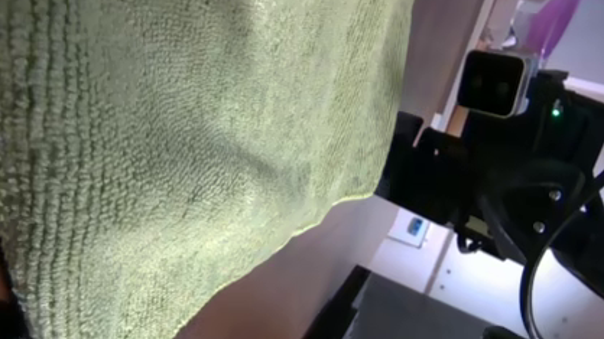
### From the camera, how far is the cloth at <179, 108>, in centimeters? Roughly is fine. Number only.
11

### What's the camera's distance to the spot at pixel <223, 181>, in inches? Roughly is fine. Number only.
5

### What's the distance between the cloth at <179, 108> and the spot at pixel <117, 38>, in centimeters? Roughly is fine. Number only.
3

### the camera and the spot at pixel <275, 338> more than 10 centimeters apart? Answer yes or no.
yes

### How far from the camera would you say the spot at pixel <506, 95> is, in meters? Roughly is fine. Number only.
0.33

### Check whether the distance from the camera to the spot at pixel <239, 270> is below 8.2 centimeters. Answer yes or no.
no

